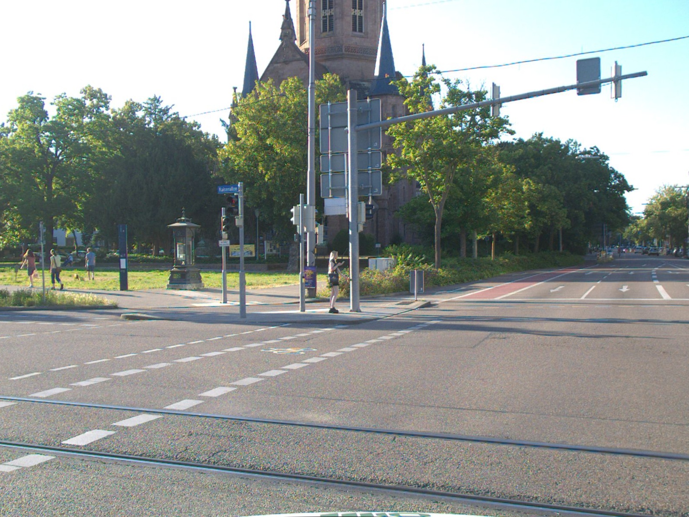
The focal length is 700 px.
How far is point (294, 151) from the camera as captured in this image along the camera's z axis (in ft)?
167

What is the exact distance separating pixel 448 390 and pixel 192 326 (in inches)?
385

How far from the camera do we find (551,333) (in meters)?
14.2

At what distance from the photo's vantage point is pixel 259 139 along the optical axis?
54.4 meters

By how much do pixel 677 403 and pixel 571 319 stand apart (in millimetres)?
10316

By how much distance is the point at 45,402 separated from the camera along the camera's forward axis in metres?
7.64

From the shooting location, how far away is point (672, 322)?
16.3 meters

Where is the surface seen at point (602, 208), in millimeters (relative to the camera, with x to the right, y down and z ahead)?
(28798, -5287, 77926)

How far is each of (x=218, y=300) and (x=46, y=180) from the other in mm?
50616

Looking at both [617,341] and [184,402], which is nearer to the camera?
[184,402]

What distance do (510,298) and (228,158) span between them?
1558 inches

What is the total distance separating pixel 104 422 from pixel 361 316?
13086 mm

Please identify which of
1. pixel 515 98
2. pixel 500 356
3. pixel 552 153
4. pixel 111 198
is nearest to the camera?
pixel 500 356

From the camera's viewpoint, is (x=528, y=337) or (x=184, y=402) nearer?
(x=184, y=402)

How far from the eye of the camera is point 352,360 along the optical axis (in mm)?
10581

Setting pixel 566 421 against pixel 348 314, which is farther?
pixel 348 314

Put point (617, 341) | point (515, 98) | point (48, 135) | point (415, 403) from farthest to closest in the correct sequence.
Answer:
point (48, 135) → point (515, 98) → point (617, 341) → point (415, 403)

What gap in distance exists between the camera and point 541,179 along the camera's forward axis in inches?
2708

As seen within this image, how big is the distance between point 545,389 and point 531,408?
1066 mm

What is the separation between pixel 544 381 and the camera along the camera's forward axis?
28.4 ft

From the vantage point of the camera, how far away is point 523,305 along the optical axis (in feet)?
74.5

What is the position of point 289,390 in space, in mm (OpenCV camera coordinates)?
(-633, 1454, 8039)

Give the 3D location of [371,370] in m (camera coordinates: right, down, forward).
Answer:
(0.37, 1.46, 9.53)
